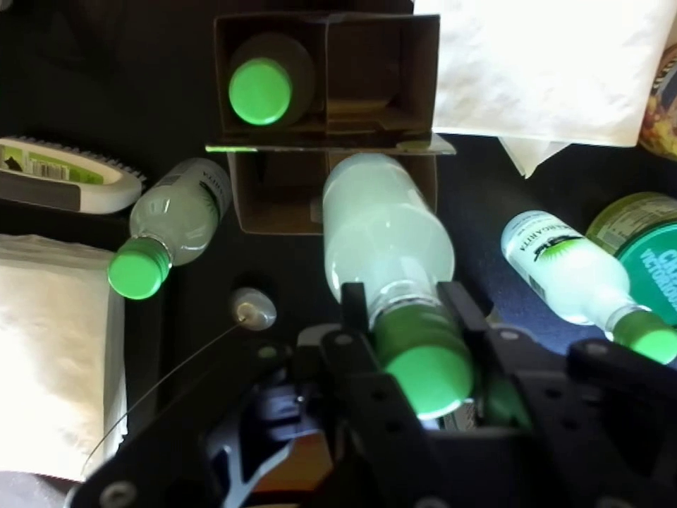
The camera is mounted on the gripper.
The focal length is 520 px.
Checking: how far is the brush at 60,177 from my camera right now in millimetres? 354 mm.
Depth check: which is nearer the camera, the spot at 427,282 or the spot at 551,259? The spot at 427,282.
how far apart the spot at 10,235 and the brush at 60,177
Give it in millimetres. 57 mm.
